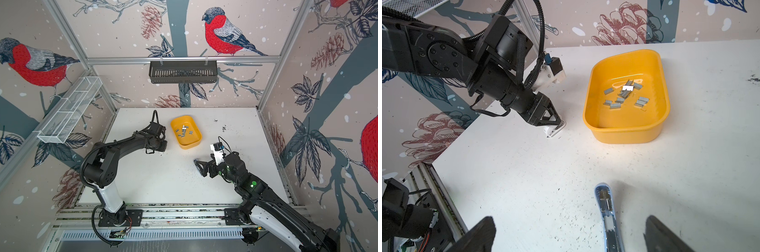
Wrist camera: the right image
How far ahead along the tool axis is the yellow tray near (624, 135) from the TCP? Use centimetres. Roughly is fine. 20 cm
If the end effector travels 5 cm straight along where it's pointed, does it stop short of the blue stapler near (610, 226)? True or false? true
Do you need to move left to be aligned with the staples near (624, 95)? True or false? false
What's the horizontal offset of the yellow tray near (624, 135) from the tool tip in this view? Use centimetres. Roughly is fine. 11 cm right
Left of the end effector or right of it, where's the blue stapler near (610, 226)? right
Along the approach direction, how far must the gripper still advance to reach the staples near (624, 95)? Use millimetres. 344 mm
